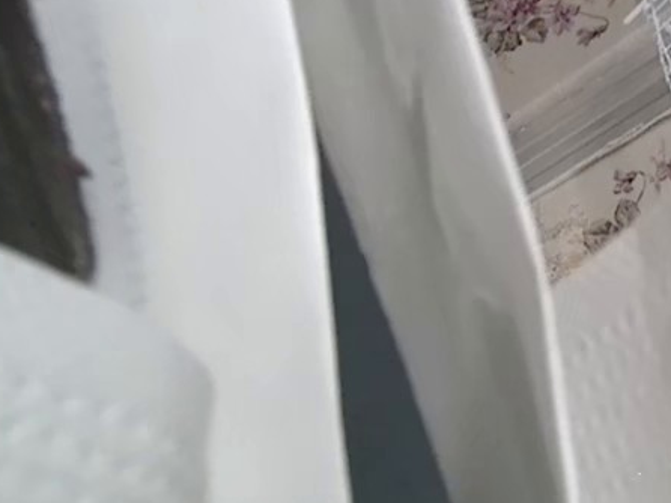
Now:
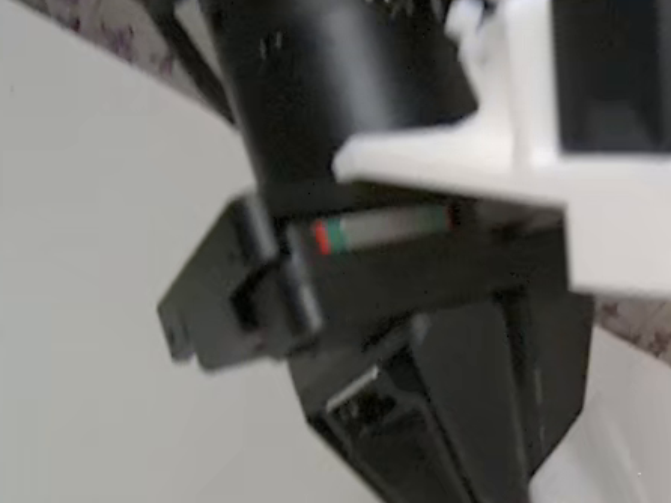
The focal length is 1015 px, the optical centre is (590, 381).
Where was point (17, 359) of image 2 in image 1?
out of view
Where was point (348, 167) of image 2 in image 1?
out of view
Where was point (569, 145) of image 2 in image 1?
out of view
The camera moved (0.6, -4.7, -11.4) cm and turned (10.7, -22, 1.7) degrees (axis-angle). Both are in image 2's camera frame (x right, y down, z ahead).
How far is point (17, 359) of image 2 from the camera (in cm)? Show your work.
In image 1: out of view, so can't triangulate
Depth by eye ≈ 44.5 cm
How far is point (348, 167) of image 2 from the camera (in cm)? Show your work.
In image 1: out of view, so can't triangulate
Depth by eye ≈ 20.2 cm
